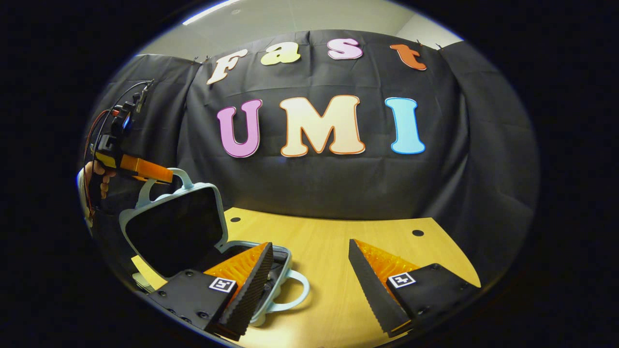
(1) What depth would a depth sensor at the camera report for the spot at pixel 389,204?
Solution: 65.5 centimetres
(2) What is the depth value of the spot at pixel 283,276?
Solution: 29.5 centimetres
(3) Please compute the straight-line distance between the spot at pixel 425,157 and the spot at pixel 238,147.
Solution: 91.8 centimetres
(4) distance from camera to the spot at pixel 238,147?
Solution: 69.9 centimetres
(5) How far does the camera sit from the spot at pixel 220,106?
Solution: 67.5 centimetres
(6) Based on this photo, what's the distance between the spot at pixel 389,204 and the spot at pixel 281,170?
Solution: 54.9 centimetres
